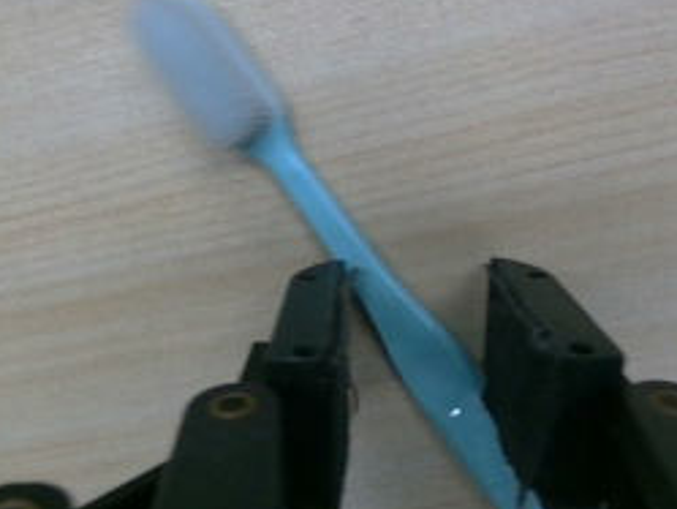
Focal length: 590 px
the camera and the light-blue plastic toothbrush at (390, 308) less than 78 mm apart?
No.
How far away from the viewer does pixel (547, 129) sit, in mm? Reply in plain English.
Approximately 103 mm.
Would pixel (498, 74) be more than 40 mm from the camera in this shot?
Yes.
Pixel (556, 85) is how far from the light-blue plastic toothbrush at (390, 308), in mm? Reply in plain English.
approx 49 mm
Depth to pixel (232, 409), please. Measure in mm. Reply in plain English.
Estimated at 69 mm.
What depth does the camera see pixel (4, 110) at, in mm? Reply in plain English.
113 mm or so.
